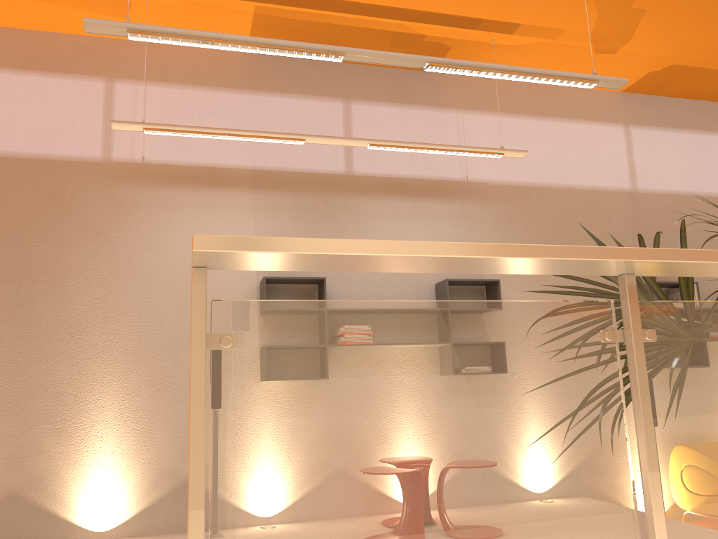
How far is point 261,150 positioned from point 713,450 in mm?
4322

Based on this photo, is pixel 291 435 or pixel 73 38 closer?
pixel 291 435

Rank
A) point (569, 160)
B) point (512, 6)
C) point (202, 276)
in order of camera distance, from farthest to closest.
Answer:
point (569, 160) > point (512, 6) > point (202, 276)

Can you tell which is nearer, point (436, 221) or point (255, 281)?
point (255, 281)

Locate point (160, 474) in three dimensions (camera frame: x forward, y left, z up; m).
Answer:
(4.54, 1.45, -1.49)

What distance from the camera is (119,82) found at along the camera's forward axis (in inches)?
197

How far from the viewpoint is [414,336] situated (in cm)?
136

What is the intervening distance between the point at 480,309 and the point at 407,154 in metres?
4.31

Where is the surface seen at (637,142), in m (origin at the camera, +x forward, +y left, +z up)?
(6.27, -2.81, 1.28)

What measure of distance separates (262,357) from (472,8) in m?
4.35

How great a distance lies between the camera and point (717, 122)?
260 inches

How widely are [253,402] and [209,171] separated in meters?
4.09

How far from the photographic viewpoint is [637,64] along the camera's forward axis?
5807 millimetres

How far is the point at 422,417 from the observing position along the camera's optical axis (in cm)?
133

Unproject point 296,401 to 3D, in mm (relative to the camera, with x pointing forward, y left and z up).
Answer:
(1263, 126, -267)

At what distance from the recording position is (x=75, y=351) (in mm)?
4548

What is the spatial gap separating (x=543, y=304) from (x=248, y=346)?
0.69m

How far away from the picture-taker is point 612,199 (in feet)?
19.9

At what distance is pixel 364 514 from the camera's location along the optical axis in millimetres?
1255

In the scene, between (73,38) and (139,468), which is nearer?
(139,468)

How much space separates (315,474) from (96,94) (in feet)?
15.0

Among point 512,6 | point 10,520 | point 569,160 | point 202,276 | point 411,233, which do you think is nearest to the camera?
point 202,276

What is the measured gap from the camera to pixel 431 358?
1356 millimetres
